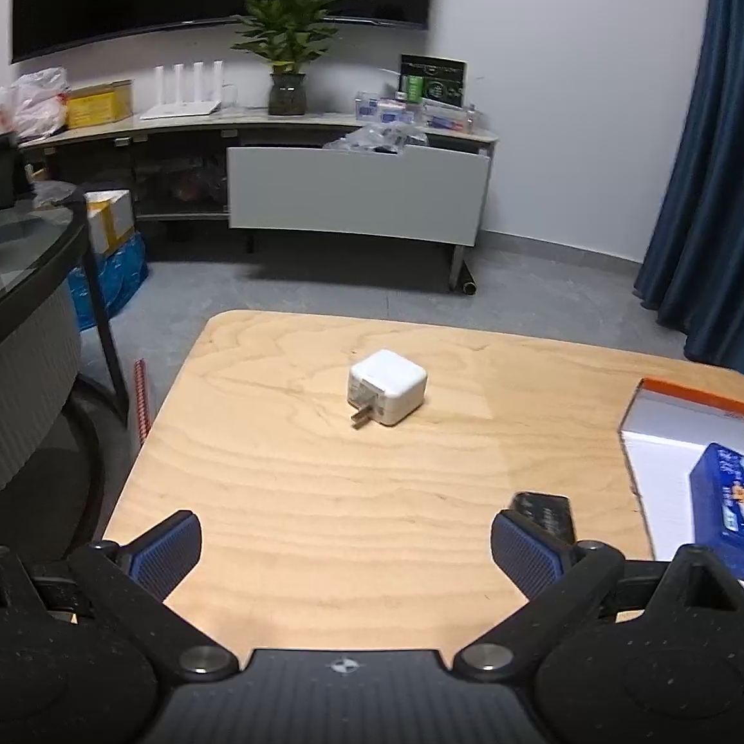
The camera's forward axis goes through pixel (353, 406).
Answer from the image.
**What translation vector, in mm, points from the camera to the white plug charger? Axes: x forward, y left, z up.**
(290, -24, 13)

